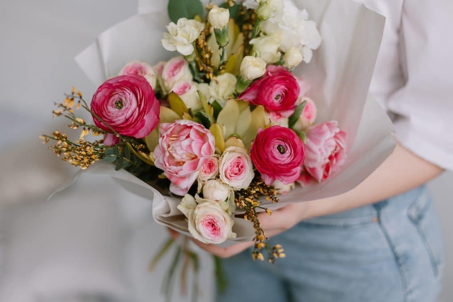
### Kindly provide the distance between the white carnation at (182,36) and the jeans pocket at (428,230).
48.2 cm

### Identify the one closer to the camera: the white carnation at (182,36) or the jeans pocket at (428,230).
It looks like the white carnation is nearer.

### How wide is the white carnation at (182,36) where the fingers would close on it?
4.8 cm, roughly.

